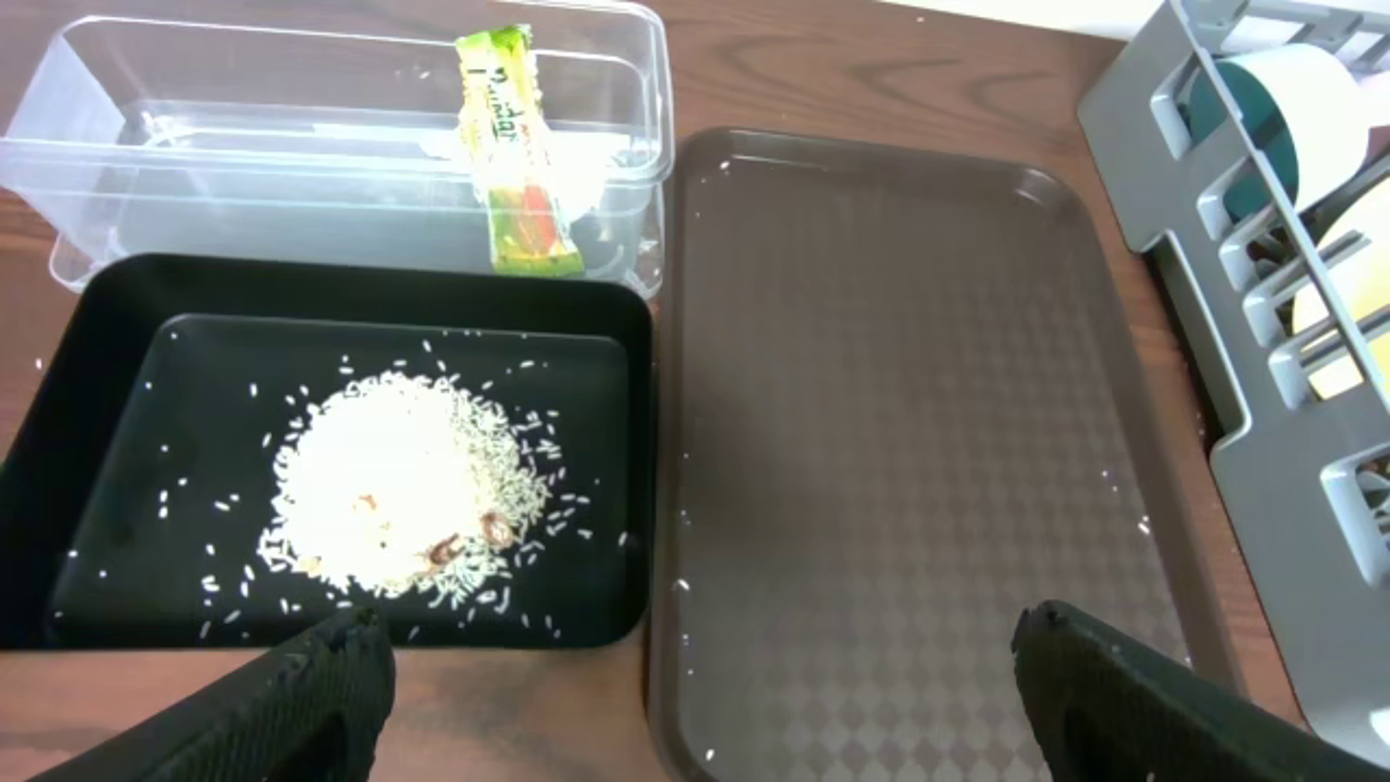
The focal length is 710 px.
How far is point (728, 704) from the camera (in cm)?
32.6
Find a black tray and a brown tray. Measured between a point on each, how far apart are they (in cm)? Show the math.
Black tray: at (200, 326), depth ≈ 37.2 cm
Brown tray: at (919, 481), depth ≈ 39.4 cm
Gap in the image plane ≈ 39.8 cm
Depth gap = 39.4 - 37.2 = 2.2 cm
Distance = √(gap in the image plane² + depth gap²) = √(39.8² + 2.2²) = 39.9 cm
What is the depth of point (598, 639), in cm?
33.0
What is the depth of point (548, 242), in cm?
40.0
